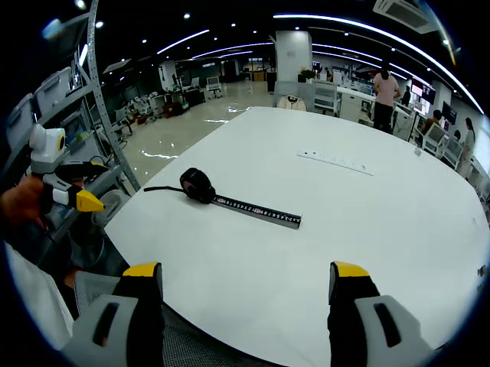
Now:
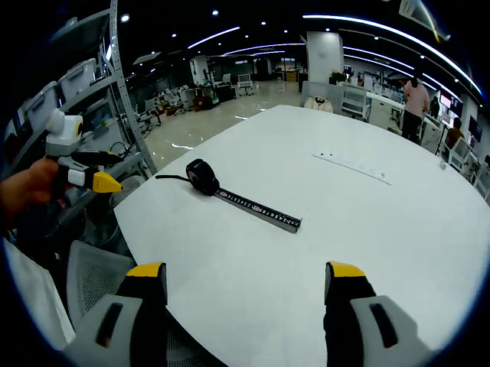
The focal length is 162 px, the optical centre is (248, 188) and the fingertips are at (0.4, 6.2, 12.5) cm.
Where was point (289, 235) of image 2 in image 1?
[292, 232]
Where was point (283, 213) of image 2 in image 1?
[284, 212]
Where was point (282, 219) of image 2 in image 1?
[284, 218]
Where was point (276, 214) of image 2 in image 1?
[278, 214]
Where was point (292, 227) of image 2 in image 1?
[294, 223]
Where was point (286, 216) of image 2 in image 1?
[287, 215]
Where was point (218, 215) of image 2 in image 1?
[218, 221]
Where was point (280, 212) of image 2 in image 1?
[281, 211]
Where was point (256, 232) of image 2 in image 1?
[259, 233]
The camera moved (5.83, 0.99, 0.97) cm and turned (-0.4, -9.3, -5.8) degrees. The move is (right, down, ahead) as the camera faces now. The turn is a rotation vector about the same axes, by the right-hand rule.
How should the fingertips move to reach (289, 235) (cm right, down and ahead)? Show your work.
In image 1: (292, 232)
Lens distortion: small
Corrected for the turn = (292, 232) rotated by (0.4, 9.3, 5.8) degrees = (317, 239)
Parallax in x = 317 - 289 = 28 px
Pixels from centre = 317 - 248 = 69 px
Depth = (focal length × move right - pixels from centre × move ahead) / parallax = (162 × 5.83 - 69 × 0.97) / 28 = (944.46 - 66.93) / 28 = 877.53 / 28 = 31.3 cm
Right of the camera ≈ 8.4 cm
Down from the camera ≈ 9.5 cm
Offset = (right, down, depth) - fingertips = (8.4, 9.5, 31.3) - (0.4, 6.2, 12.5) = (8.0, 3.3, 18.8) cm
Between the fingers? no
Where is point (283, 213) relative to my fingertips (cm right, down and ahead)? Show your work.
In image 1: (284, 212)
Lens distortion: small
Corrected for the turn = (284, 212) rotated by (0.4, 9.3, 5.8) degrees = (310, 217)
Parallax in x = 310 - 283 = 27 px
Pixels from centre = 310 - 248 = 62 px
Depth = (focal length × move right - pixels from centre × move ahead) / parallax = (162 × 5.83 - 62 × 0.97) / 27 = (944.46 - 60.14) / 27 = 884.32 / 27 = 32.8 cm
Right of the camera ≈ 7.3 cm
Down from the camera ≈ 5.2 cm
Offset = (right, down, depth) - fingertips = (7.3, 5.2, 32.8) - (0.4, 6.2, 12.5) = (6.9, -1.0, 20.3) cm
Between the fingers? no
